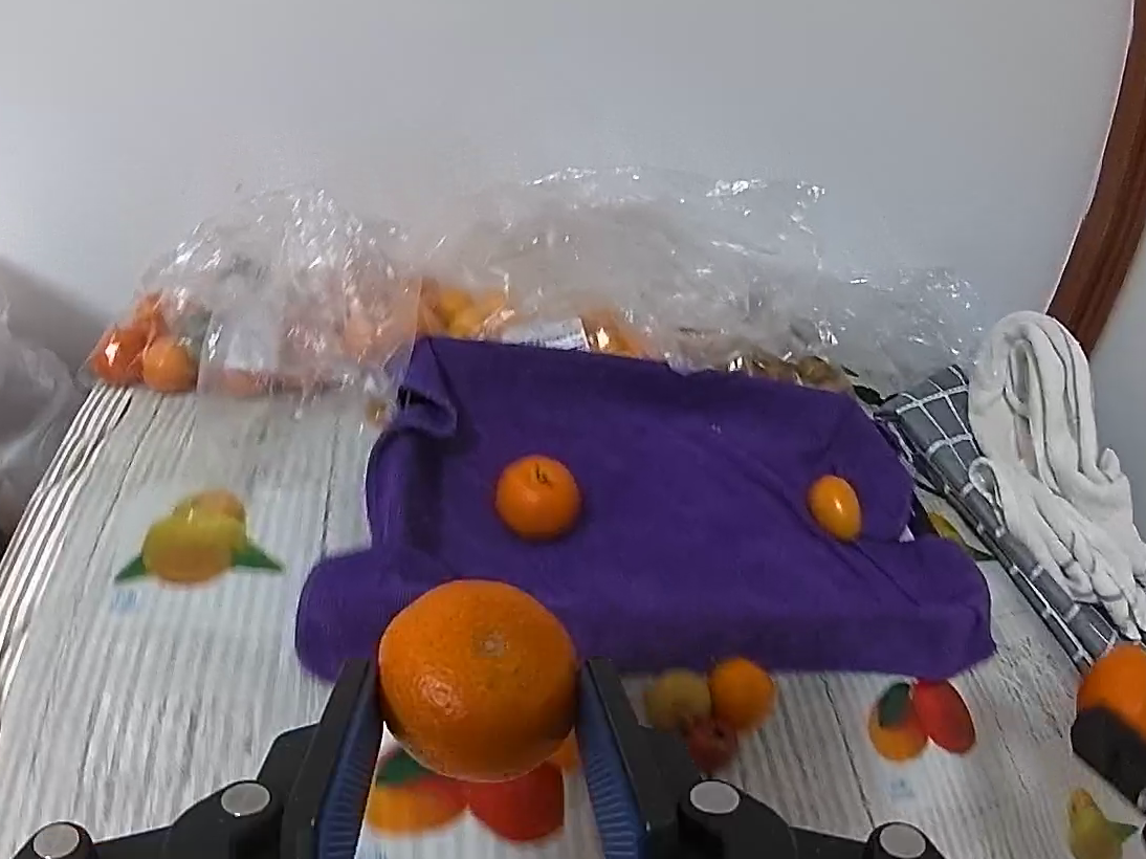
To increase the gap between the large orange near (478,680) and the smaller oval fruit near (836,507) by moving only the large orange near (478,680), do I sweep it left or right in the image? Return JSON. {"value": "left"}
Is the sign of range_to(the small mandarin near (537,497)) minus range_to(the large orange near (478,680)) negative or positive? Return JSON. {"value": "positive"}
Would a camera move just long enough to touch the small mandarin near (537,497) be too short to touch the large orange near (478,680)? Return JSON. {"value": "no"}
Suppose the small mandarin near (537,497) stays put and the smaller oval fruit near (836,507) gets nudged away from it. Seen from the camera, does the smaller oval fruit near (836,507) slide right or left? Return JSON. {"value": "right"}
